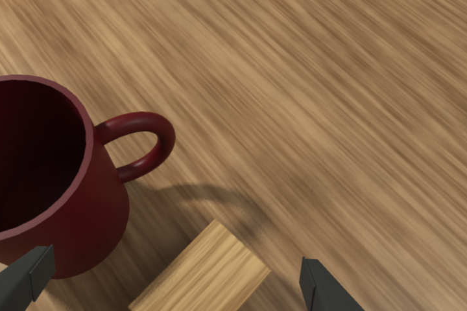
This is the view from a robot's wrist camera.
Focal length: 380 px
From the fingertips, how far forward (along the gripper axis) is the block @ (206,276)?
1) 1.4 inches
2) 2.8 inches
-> 1
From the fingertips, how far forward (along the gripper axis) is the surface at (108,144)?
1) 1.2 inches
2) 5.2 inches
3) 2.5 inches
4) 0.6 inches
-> 2
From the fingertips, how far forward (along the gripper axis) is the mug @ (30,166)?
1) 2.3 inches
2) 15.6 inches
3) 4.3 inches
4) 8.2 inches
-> 3
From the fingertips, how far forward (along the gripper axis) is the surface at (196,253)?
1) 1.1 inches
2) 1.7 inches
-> 2
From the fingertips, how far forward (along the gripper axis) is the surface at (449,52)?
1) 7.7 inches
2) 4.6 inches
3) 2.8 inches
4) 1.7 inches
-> 1
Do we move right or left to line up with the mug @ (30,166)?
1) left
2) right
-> 1
